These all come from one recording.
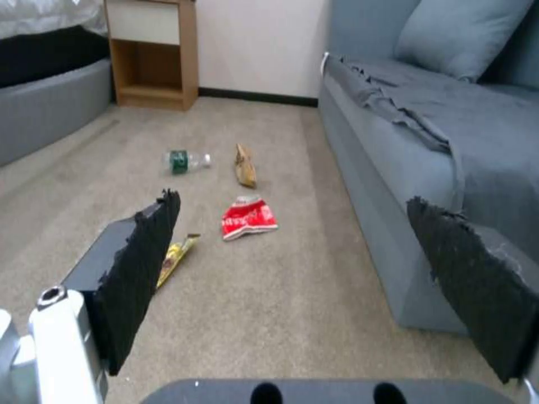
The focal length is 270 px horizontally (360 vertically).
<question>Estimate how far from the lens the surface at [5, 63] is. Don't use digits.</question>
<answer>Nine hundred thirty-six millimetres</answer>
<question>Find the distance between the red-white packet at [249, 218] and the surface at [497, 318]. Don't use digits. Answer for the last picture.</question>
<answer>Seven hundred fifty-five millimetres</answer>
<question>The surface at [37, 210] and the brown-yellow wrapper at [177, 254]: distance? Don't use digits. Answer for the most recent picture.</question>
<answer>Four hundred sixty-seven millimetres</answer>
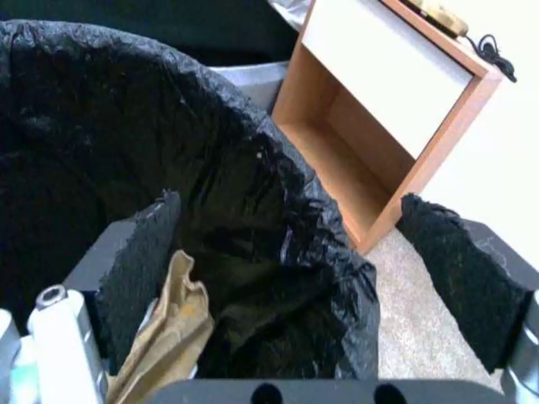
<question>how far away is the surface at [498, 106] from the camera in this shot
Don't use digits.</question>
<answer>Seven hundred thirteen millimetres</answer>
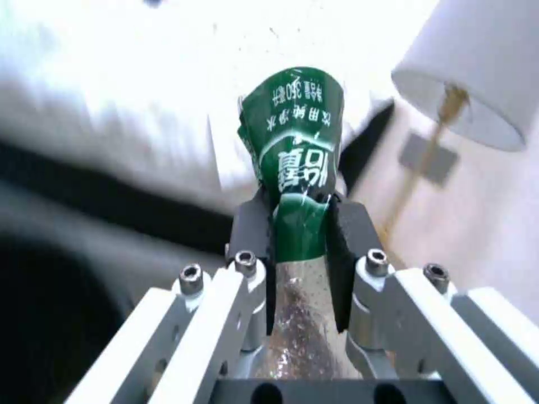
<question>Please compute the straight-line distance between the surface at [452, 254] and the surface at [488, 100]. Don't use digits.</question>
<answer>Three hundred thirty millimetres</answer>
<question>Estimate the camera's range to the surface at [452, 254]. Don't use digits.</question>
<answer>Seven hundred sixty-nine millimetres</answer>
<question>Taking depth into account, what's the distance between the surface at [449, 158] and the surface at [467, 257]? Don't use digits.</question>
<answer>Two hundred thirty-four millimetres</answer>
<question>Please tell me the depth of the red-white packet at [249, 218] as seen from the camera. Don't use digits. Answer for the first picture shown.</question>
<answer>Eight hundred eighteen millimetres</answer>
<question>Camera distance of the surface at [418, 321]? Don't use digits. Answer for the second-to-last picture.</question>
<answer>Seven hundred seventeen millimetres</answer>
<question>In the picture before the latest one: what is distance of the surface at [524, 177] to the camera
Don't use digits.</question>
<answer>Six hundred ninety-nine millimetres</answer>
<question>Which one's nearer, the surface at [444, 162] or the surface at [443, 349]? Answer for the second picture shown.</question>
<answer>The surface at [443, 349]</answer>
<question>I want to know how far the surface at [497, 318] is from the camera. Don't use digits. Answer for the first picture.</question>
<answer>Seventy-four millimetres</answer>
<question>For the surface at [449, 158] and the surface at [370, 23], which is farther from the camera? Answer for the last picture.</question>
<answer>The surface at [370, 23]</answer>
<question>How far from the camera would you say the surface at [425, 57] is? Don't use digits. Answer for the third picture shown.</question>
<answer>Six hundred twenty-four millimetres</answer>
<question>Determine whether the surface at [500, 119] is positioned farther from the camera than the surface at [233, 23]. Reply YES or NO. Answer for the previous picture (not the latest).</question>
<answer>YES</answer>
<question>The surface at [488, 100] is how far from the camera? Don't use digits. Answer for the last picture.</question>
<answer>Five hundred ninety-four millimetres</answer>
